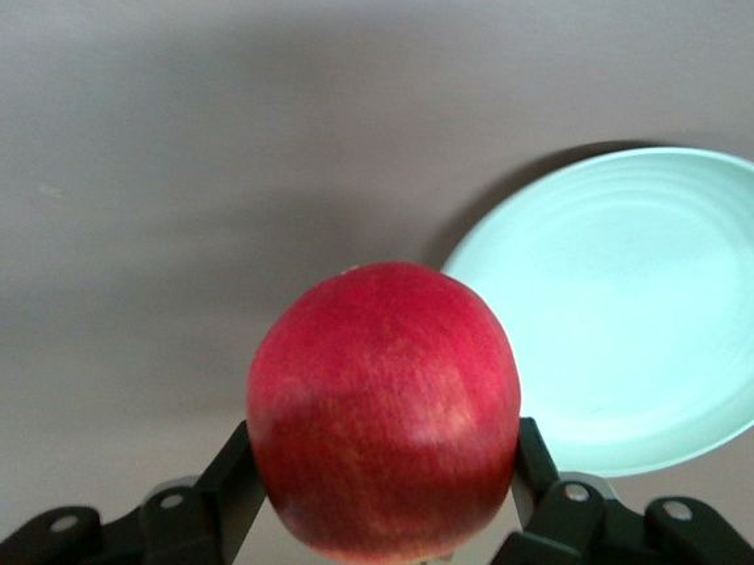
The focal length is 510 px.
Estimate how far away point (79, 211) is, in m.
0.277
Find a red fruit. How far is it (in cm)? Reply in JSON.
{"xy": [385, 391], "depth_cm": 11.1}
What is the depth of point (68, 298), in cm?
30.2
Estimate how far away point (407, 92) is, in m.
0.246
